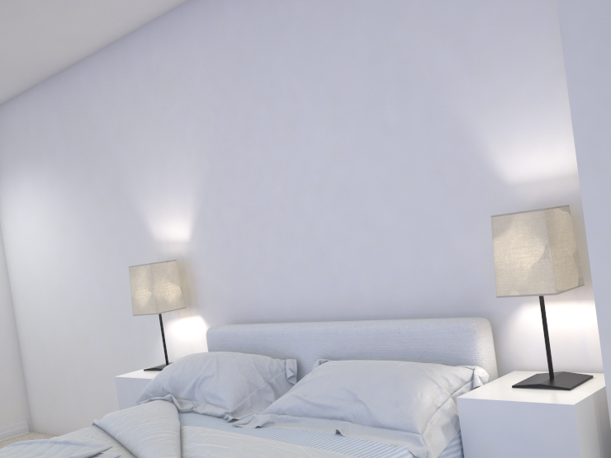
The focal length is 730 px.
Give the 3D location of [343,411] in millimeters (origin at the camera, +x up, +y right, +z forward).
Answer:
(-656, 135, 2604)

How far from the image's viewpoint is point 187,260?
4.04m

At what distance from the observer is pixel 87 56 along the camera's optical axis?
4545 millimetres

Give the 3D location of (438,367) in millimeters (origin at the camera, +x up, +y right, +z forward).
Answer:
(-494, 472, 2594)

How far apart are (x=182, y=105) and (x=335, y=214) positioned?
120 cm

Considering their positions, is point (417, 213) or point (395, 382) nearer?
point (395, 382)

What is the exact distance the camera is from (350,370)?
107 inches

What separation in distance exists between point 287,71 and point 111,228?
1765 mm

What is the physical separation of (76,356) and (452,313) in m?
3.09

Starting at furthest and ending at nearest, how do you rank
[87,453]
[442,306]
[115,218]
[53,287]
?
[53,287] → [115,218] → [442,306] → [87,453]

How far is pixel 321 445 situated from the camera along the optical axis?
2416 mm

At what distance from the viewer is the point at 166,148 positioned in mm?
4079

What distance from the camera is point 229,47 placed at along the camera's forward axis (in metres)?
3.64

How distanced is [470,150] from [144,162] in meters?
2.13

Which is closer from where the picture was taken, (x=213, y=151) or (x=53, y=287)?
(x=213, y=151)

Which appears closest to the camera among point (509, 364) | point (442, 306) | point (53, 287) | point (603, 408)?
point (603, 408)

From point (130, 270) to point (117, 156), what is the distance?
0.83 meters

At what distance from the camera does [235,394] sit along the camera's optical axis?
3.05 meters

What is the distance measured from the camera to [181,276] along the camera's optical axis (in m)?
4.09

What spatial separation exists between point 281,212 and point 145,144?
3.76 ft

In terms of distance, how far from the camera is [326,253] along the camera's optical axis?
3.32 meters

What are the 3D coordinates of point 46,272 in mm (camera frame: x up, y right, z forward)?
(-314, -1861, 5199)

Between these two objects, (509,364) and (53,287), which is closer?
(509,364)
